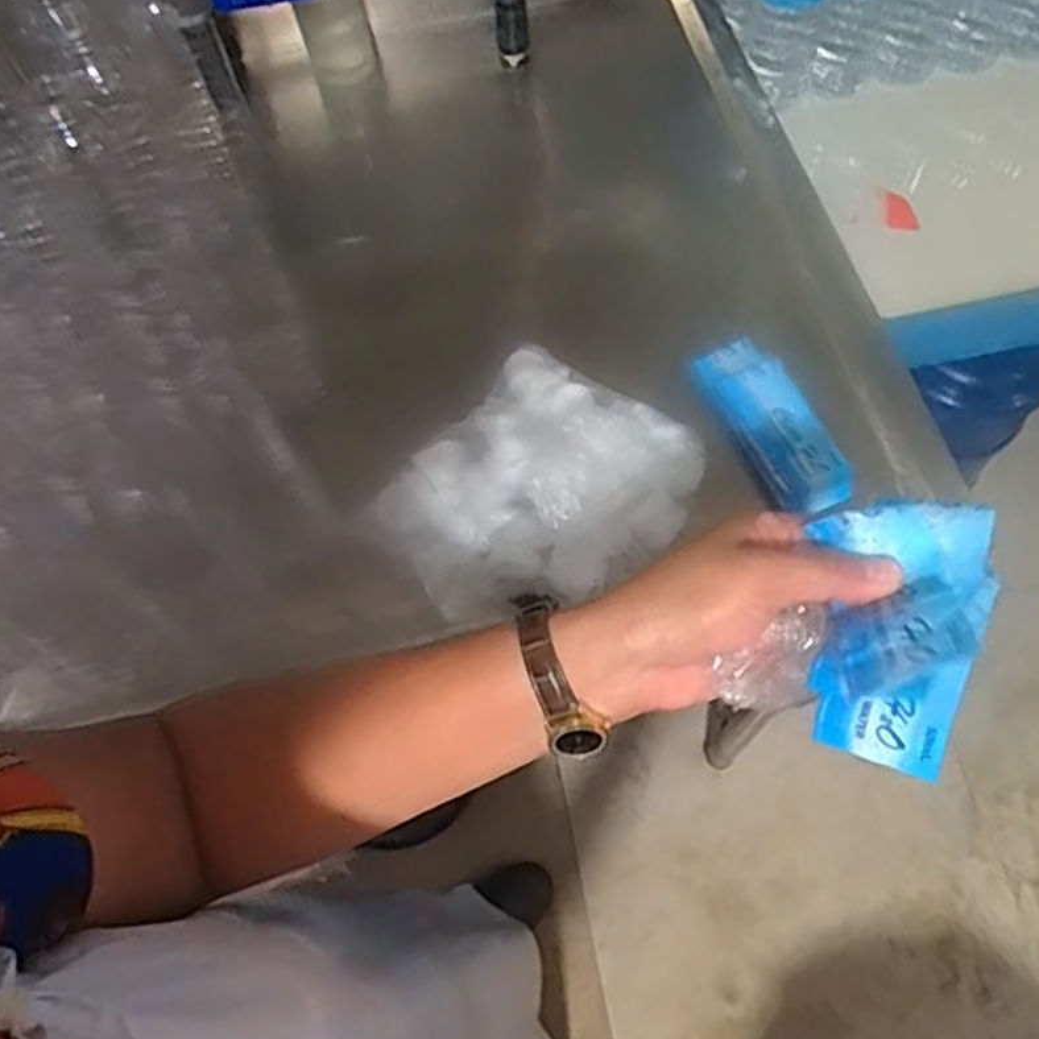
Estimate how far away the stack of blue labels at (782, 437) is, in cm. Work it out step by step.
Edges: (720, 346), (826, 509)
Physical size ≈ 13.1 cm
Apparent size = √((826 − 720)² + (509 − 346)²) = 194 px
Focal length ≈ 880 px
Depth = focal length × physical size / apparent size = 880 × 13.1 / 194 = 59.4 cm
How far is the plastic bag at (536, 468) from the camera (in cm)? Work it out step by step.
Edges: (652, 406), (445, 619)
Physical size ≈ 18.7 cm
Apparent size = √((652 − 445)² + (619 − 406)²) = 297 px
Depth = focal length × physical size / apparent size = 880 × 18.7 / 297 = 55.4 cm
